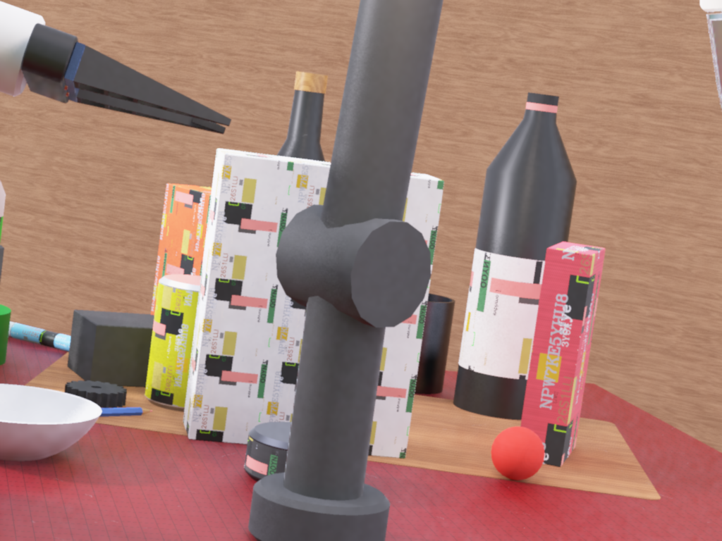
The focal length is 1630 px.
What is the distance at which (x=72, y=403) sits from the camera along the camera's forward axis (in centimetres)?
123.3

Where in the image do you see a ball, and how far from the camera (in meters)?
(517, 453), 1.291 meters

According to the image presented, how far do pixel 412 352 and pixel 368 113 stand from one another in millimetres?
353

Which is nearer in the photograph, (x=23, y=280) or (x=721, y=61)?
(x=721, y=61)

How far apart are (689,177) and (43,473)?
3.68 m

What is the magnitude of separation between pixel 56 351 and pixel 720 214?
3.26 meters

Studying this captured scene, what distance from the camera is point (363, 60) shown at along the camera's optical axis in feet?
3.33

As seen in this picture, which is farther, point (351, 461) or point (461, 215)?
point (461, 215)

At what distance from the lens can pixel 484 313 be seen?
5.122ft

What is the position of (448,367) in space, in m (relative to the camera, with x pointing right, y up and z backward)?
(0.268, -0.298, -5.018)

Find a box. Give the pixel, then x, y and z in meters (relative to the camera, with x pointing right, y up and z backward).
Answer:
(111, 346), at (-0.224, -0.068, -1.460)

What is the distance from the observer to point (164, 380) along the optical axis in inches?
54.98

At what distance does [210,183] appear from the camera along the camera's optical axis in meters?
5.44

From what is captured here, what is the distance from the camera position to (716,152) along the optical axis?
4.58 metres

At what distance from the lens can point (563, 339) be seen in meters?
1.37

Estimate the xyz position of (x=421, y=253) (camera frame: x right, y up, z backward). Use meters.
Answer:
(0.038, 0.011, -1.030)

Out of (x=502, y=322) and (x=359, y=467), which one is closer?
(x=359, y=467)

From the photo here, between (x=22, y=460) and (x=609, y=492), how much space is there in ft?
1.54

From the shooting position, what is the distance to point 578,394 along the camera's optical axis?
1426 millimetres
